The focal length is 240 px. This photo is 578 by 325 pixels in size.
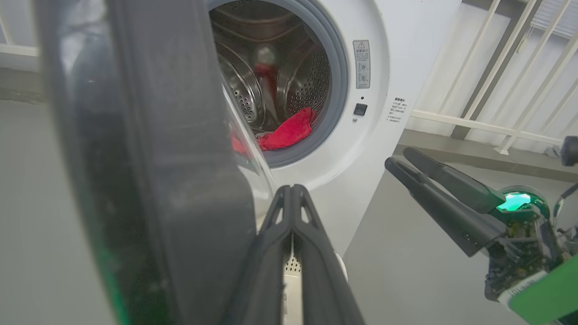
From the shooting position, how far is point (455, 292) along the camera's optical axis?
0.661m

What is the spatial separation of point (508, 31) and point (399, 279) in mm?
1360

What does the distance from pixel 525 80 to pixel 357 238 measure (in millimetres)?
1298

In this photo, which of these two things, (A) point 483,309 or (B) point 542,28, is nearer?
(A) point 483,309

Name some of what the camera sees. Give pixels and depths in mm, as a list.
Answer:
- white railing [508,79]: 1217 mm
- washing machine [400,53]: 373 mm

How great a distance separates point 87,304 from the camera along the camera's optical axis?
0.509 meters

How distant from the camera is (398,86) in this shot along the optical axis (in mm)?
403

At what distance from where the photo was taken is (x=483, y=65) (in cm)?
125.1

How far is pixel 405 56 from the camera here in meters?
0.376

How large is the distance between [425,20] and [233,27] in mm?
501

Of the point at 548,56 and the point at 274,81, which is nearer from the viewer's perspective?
the point at 274,81

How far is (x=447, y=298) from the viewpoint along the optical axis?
2.116ft

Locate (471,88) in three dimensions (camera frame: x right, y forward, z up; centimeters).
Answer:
(105.6, 132.9, 42.4)

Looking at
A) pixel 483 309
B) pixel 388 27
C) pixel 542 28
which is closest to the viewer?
pixel 388 27

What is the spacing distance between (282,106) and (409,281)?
2.088 feet

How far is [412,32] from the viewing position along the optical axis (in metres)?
0.356

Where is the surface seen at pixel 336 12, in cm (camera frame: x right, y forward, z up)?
(7.1, 35.0, 22.8)

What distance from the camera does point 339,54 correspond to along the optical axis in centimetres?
38.7
